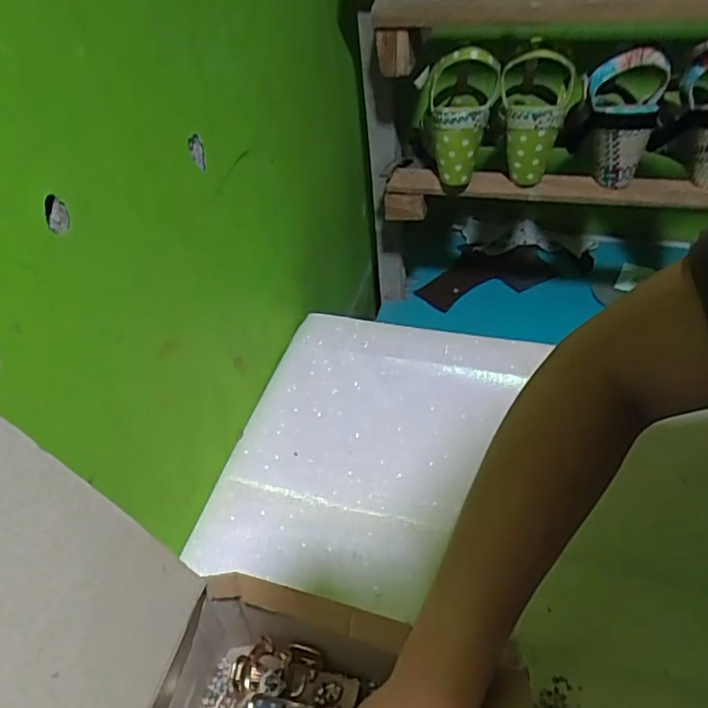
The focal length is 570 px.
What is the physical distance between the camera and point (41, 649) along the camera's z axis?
27.3cm

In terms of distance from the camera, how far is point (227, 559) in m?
0.483

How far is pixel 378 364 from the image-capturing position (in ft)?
2.040

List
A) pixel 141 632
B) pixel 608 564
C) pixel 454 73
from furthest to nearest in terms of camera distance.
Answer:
pixel 454 73 → pixel 608 564 → pixel 141 632

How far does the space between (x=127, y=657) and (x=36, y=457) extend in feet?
0.391

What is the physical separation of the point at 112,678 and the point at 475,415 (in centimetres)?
38.6

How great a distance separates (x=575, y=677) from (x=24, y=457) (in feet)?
1.264

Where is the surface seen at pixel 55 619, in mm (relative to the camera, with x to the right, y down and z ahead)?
(-147, 131, 281)

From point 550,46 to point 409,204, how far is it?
224 millimetres

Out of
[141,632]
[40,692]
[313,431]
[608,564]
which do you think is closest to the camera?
[40,692]

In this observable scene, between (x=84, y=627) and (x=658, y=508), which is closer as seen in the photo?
(x=84, y=627)

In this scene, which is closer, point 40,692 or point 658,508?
point 40,692

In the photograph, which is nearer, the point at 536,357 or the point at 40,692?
the point at 40,692

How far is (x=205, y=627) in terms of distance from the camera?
389 mm

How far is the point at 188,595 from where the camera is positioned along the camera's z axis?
349 millimetres

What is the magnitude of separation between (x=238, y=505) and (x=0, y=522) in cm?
26.3

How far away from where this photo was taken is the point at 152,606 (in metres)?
0.325

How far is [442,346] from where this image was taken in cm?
62.8

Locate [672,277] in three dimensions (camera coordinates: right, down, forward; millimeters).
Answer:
(154, -37, 276)

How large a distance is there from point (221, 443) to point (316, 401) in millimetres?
105

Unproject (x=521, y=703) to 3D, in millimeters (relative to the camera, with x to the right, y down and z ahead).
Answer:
(90, 188, 308)

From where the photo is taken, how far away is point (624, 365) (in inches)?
11.04

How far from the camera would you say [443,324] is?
0.886m
